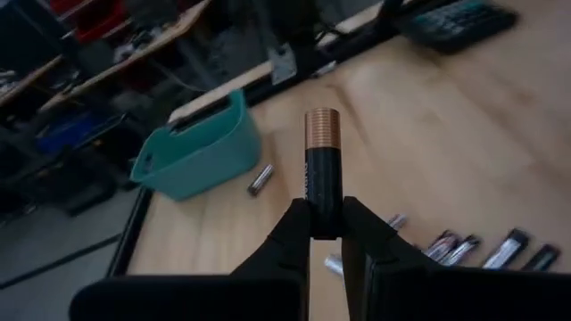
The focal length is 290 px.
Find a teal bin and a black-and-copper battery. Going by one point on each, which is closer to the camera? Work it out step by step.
Teal bin: pixel (193, 156), depth ~ 40.5 cm
Black-and-copper battery: pixel (324, 182), depth ~ 10.1 cm
Compare the depths: 10.1 < 40.5
Closer: black-and-copper battery
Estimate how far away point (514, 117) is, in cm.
30.6
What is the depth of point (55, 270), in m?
2.068
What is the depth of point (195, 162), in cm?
41.5
